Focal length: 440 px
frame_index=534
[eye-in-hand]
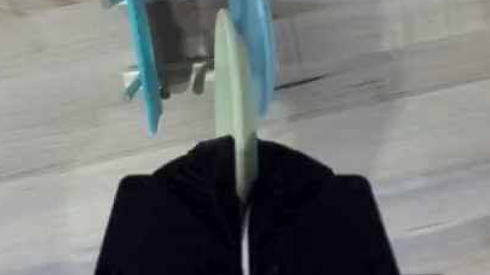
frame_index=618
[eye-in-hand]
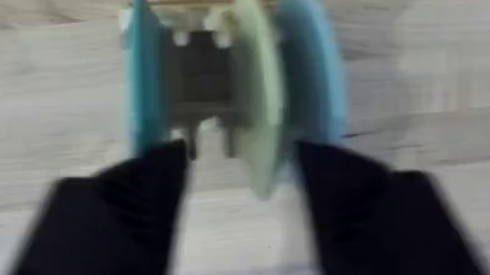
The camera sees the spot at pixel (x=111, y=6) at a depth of 28.1cm.
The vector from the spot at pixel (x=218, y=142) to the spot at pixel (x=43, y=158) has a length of 12.8cm.
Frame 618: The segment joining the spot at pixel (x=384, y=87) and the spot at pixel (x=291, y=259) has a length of 16.1cm.
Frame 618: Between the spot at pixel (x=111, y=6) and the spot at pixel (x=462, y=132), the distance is 26.5cm.
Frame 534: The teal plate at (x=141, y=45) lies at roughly 24.3cm from the camera.
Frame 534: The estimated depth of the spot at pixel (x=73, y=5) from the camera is 34.6cm.
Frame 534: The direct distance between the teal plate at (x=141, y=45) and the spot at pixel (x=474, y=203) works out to 35.9cm.
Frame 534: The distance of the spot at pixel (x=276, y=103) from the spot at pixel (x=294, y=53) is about 4.6cm.
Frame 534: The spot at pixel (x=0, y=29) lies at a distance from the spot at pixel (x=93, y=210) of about 17.8cm.
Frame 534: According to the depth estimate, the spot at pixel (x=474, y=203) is 43.5cm from the camera.
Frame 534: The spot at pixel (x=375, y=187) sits 42.2cm from the camera.
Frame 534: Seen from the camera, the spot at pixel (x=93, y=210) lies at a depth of 41.5cm.
